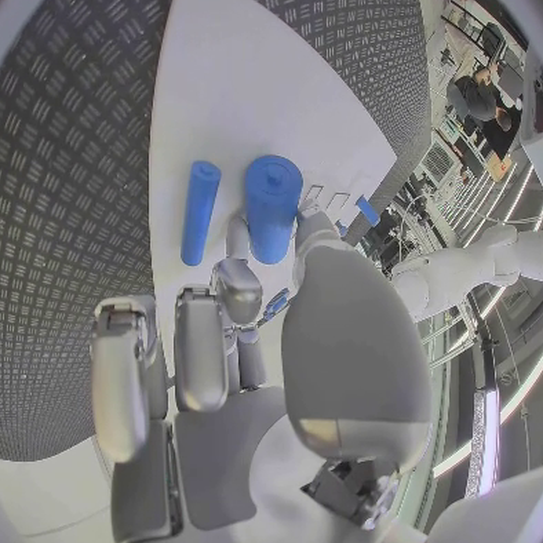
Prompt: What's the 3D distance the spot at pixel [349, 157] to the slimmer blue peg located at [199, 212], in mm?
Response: 166 mm or so.

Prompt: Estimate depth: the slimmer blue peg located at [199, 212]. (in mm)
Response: Somewhere near 85 mm.

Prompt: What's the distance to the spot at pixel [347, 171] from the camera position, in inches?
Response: The spot at pixel [347, 171] sits about 7.7 in away.

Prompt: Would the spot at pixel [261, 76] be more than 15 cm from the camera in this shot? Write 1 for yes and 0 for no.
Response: 0

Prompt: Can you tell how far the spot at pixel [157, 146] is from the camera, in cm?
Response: The camera is 6.5 cm from the spot at pixel [157, 146].

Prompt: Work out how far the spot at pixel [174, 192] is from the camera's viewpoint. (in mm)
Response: That's 85 mm.

